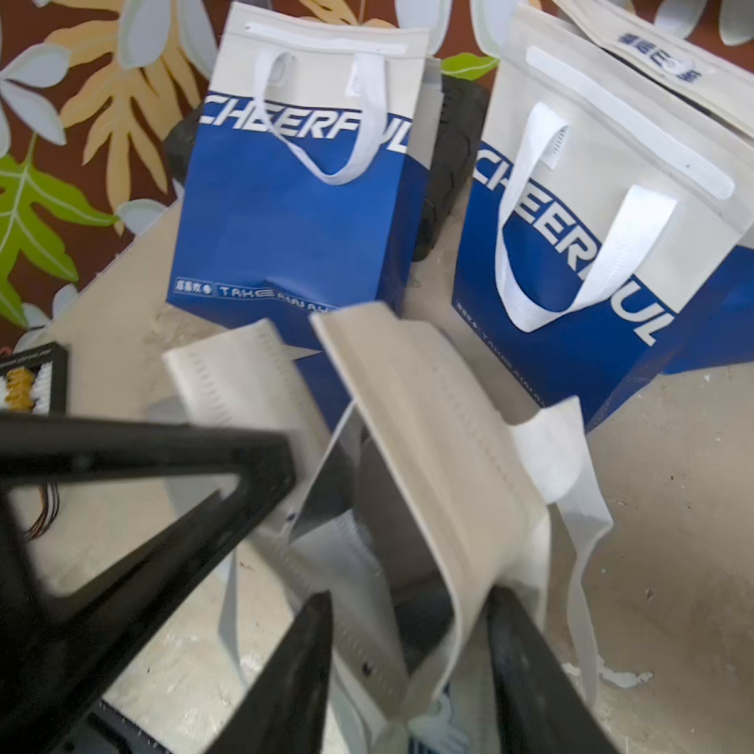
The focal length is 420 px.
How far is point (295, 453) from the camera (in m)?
0.121
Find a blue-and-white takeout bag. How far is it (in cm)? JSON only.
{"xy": [621, 190], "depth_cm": 25.5}
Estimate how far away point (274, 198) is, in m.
0.365
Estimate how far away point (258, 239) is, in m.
0.363
